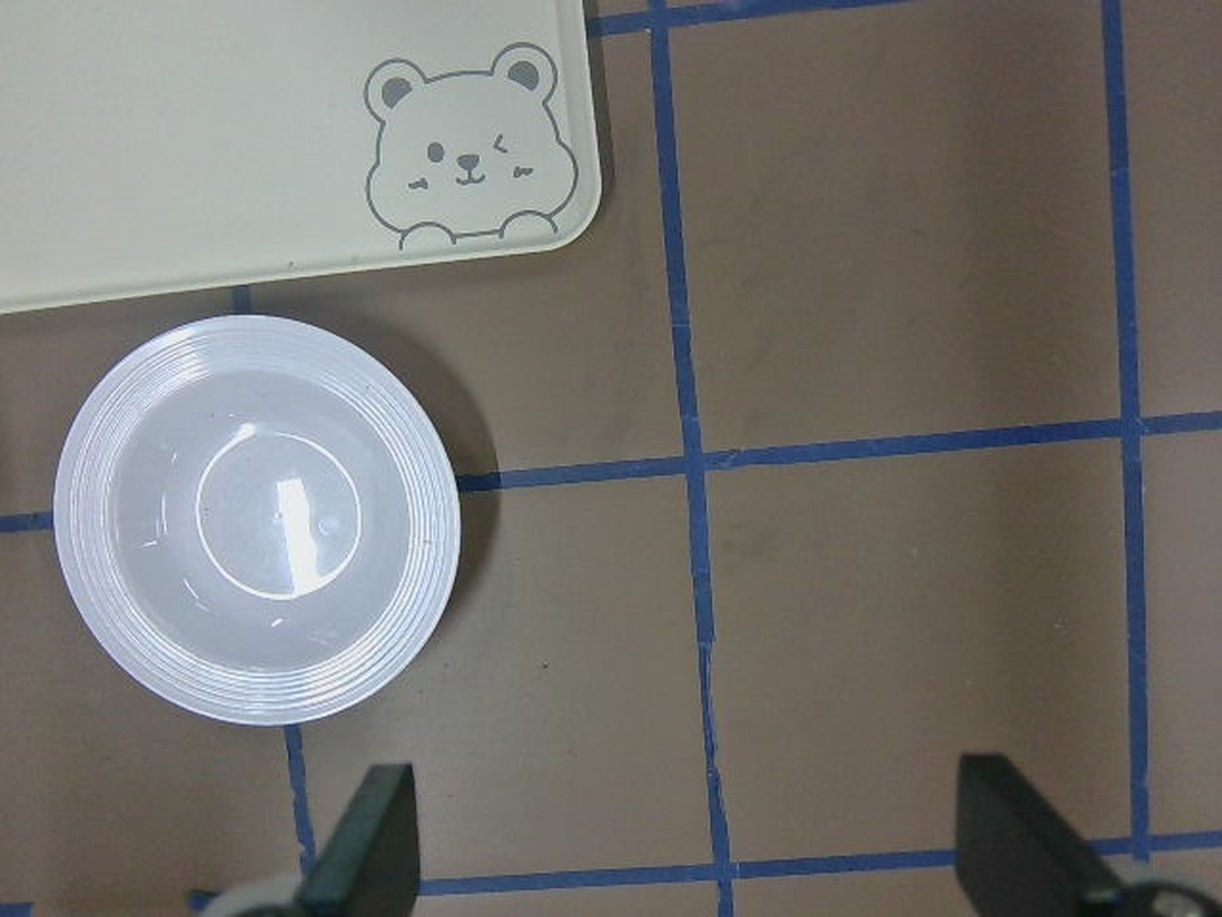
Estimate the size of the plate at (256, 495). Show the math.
True span ≈ 22.2 cm
Edges: (164, 334), (348, 703)
Apparent span = √((348 - 164)² + (703 - 334)²) = 412 px
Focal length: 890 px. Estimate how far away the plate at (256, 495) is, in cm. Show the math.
Distance = focal length · true span / apparent span = 890 · 22.2 / 412 = 48.0 cm
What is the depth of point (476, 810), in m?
0.519
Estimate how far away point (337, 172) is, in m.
0.487
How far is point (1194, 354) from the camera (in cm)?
47.6
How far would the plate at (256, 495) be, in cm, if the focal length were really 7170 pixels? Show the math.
Distance = focal length · true span / apparent span = 7170 · 22.2 / 412 = 386.3 cm
